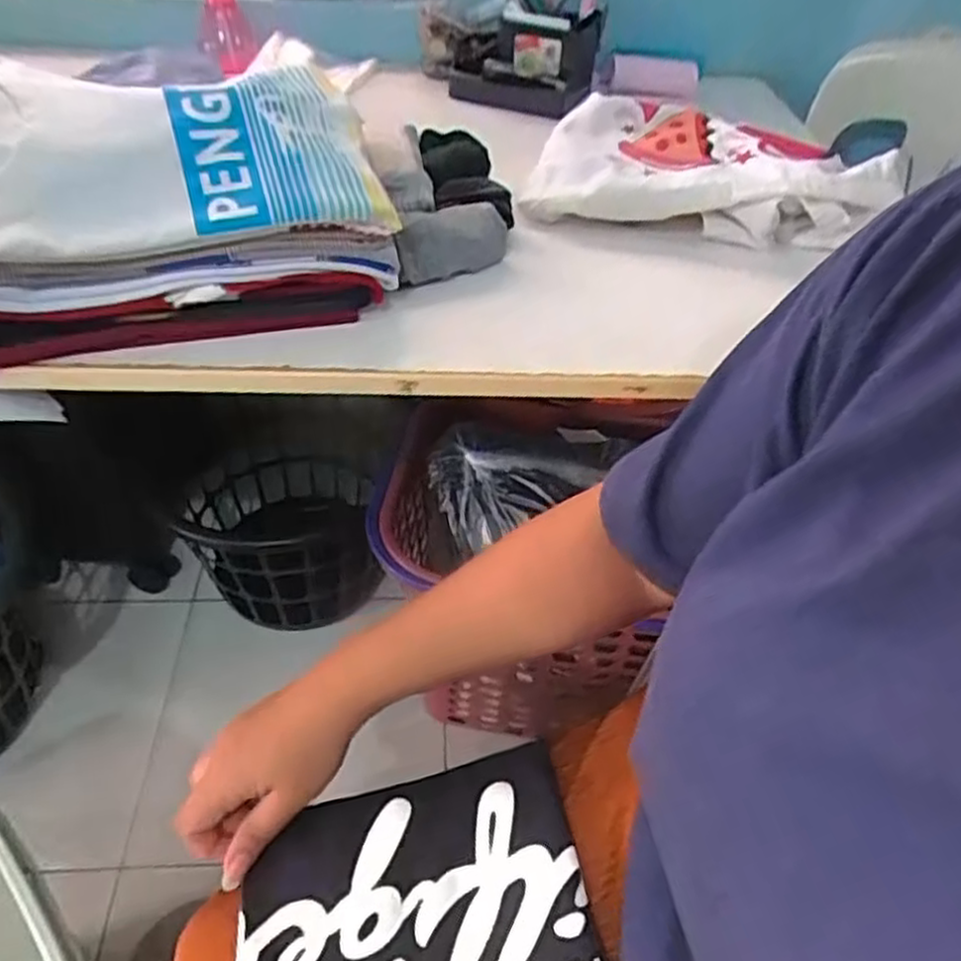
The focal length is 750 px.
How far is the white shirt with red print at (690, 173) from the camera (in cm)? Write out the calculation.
Opposite edges: (543, 148), (904, 195)
Real size ≈ 33.7 cm
Size in the image = √((904 − 543)² + (195 − 148)²) = 364 px
Depth = focal length × real size ÷ size in the image = 750 × 33.7 ÷ 364 = 69.4 cm
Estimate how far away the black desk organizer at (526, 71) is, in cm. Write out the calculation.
Opposite edges: (450, 73), (594, 73)
Real size ≈ 17.2 cm
Size in the image = 594 − 450 = 144 px
Depth = focal length × real size ÷ size in the image = 750 × 17.2 ÷ 144 = 89.6 cm
